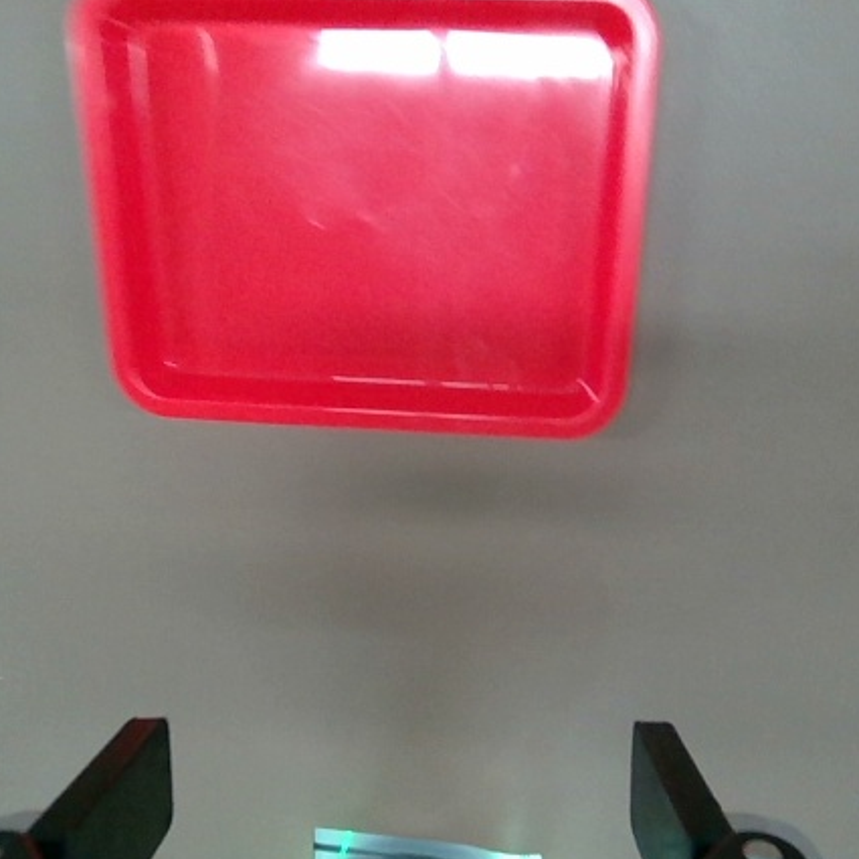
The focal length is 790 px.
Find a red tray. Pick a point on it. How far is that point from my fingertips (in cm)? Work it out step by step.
Where the fingertips would meet: pixel (403, 737), depth ≈ 16.4 cm
Red tray: pixel (368, 178), depth ≈ 48.5 cm
Ahead = object depth − fingertip depth = 48.5 − 16.4 = 32.1 cm
Right of the fingertips ≈ -4.2 cm
Down from the fingertips ≈ -22.5 cm
Straight-line distance = √(ahead² + right² + down²) = √(32.1² + (-4.2)² + (-22.5)²) = 39.4 cm
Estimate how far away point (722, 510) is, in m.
0.538
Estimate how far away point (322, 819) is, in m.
0.666
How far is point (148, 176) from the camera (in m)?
0.495
